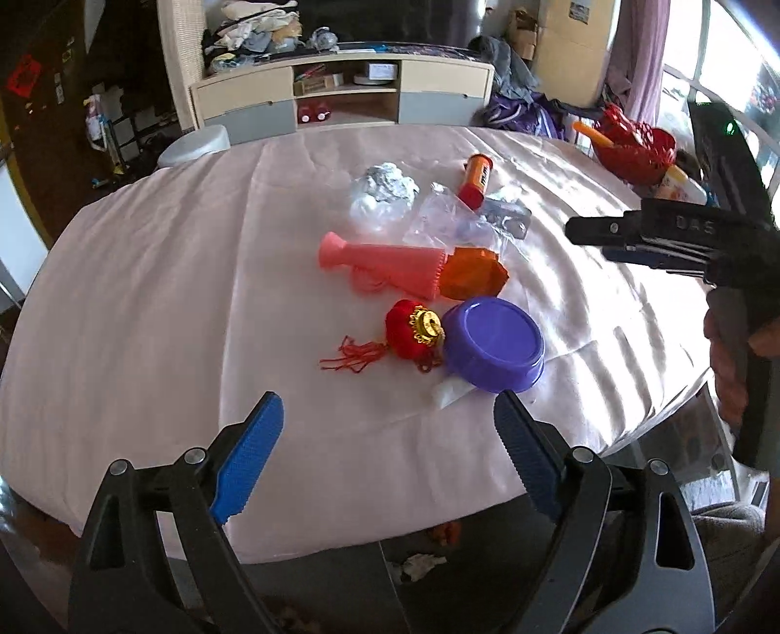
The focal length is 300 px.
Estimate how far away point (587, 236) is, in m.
0.150
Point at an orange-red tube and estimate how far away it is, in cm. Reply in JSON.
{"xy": [478, 180], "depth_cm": 28.4}
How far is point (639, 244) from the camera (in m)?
0.120
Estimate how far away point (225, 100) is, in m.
0.973
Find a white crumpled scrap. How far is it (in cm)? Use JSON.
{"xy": [419, 565], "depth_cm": 35.5}
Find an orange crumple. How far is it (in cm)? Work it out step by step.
Position in the image: (470, 272)
Opposite edges: (439, 274), (508, 274)
Size in the image = 508 - 439 = 69 px
Real size ≈ 4.6 cm
Depth = focal length × real size / size in the image = 300 × 4.6 / 69 = 20.0 cm
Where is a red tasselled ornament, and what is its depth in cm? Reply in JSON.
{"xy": [415, 329], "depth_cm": 16.8}
